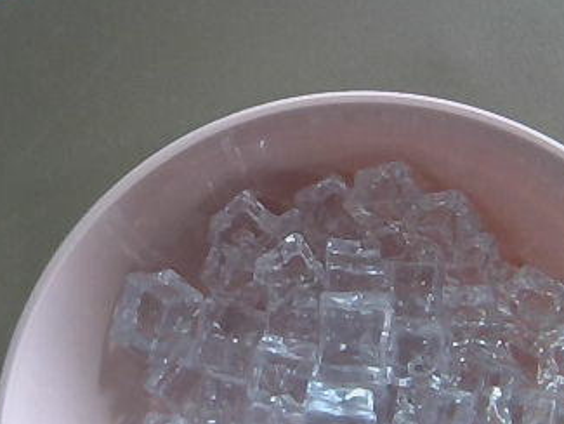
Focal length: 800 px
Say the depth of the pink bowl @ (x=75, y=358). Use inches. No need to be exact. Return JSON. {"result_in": 10}
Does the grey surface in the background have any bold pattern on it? No, it looks plain, with no bold pattern.
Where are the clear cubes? Inside the round container
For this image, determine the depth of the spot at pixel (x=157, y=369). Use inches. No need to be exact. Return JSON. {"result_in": 11}
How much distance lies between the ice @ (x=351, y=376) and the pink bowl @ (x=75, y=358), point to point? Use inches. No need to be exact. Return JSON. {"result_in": 3}
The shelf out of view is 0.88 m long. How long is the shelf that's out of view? 0.88 m
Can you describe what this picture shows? A pale pink, round container is seen from above, partly cut off by the edges of the photo. It holds a pile of clear, shiny cubes that look like ice. The surface around it is plain and greyish.
